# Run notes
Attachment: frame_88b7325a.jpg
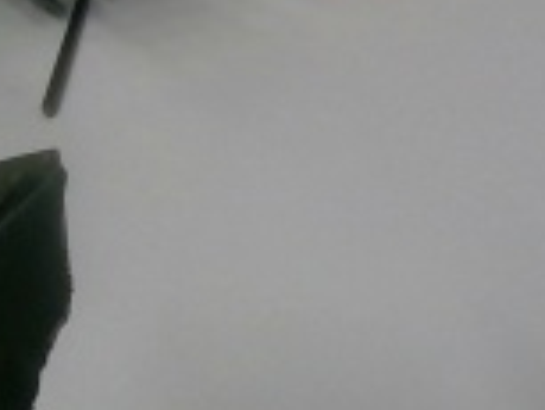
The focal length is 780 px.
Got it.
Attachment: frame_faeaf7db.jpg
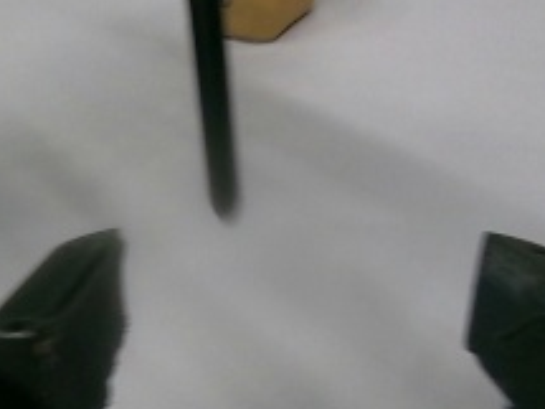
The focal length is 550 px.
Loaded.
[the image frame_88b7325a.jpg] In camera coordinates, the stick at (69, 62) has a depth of 35.3cm.
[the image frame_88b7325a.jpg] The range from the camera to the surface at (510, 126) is 28.3cm.
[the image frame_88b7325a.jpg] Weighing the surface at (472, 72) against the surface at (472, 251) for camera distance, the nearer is the surface at (472, 251).
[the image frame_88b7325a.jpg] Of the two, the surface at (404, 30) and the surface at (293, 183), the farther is the surface at (404, 30).
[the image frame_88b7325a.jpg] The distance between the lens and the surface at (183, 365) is 22.1cm.
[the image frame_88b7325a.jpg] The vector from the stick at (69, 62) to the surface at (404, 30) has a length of 15.3cm.
